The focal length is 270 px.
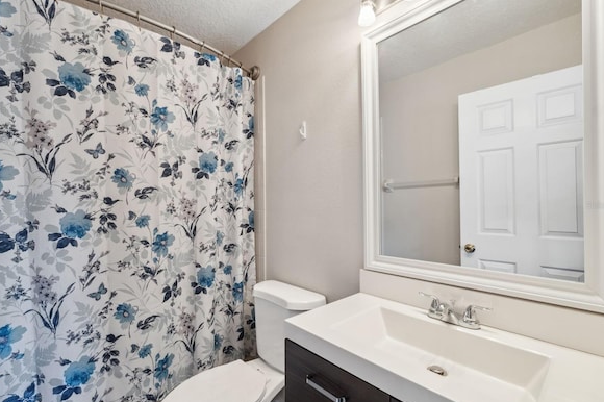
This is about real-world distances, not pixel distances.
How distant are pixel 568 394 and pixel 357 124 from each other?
1.03 m

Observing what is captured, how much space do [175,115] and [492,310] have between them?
5.19 ft

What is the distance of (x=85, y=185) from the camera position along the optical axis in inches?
45.1

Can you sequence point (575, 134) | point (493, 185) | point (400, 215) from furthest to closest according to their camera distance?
point (400, 215) > point (493, 185) > point (575, 134)

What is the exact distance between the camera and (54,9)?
109 cm

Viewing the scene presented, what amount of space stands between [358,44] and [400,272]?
3.24ft

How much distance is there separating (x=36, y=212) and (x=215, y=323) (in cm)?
101

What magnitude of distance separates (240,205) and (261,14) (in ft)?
3.70

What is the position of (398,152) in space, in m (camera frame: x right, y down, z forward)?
(0.39, -0.20, 1.14)

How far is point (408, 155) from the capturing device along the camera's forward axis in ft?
3.67

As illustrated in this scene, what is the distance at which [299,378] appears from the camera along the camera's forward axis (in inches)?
33.2

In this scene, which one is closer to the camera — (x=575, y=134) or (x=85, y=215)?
(x=575, y=134)

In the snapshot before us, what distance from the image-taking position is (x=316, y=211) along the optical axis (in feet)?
4.67

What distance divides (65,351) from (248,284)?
0.93 meters

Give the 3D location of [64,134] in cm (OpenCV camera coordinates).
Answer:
(-99, -27, 110)

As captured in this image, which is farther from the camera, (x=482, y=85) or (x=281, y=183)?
(x=281, y=183)

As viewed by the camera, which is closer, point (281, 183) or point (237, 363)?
point (237, 363)

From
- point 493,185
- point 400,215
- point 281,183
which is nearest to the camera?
point 493,185

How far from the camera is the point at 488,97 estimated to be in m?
0.92

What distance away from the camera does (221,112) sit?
163 cm

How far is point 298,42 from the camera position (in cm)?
150

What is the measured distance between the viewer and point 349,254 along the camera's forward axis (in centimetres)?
127

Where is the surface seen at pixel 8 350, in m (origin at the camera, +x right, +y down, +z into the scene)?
(-1.09, 0.55, 0.96)
